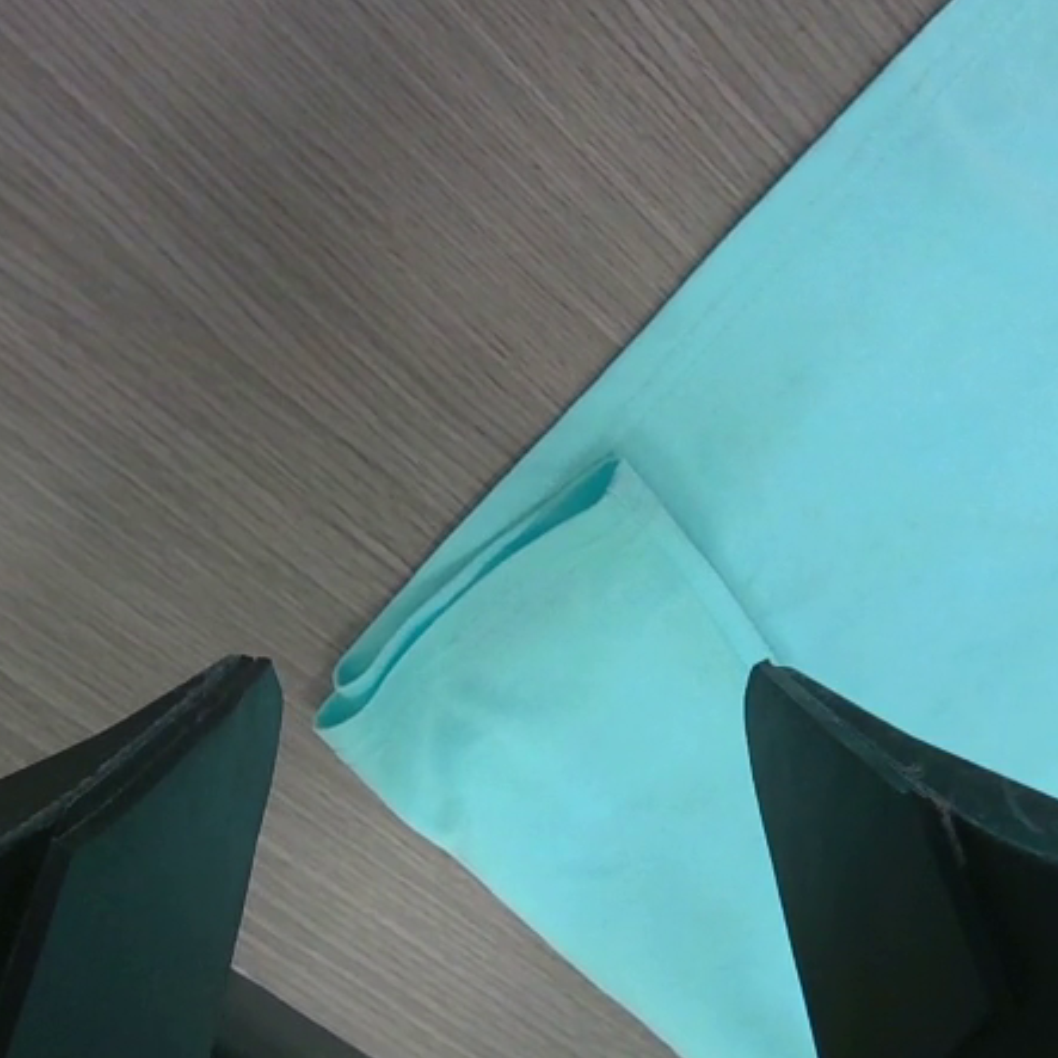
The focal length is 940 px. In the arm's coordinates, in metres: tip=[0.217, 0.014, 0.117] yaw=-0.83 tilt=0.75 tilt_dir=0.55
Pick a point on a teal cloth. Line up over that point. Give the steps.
Teal cloth: at (946, 450)
Going straight down, the gripper lands at: (449, 585)
Offset right in the picture ≈ 0.144 m
Offset up in the picture ≈ 0.035 m
Picture right, in the arm's axes = (cos(yaw), sin(yaw)) = (cos(-0.83), sin(-0.83)) = (0.675, -0.738)
Picture up, in the arm's axes = (-sin(yaw), cos(yaw)) = (0.738, 0.675)
Move = offset right * picture right + offset up * picture up = 0.144 * (0.675, -0.738) + 0.035 * (0.738, 0.675) = (0.123, -0.083) m
Goal = tip + move = (0.217, 0.014) + (0.123, -0.083) = (0.340, -0.069) m
Distance to move = sqrt(0.123^2 + (-0.083)^2) = 0.148 m
Lined up to begin with (within 0.02 m)? 0.148 >= 0.02, so no
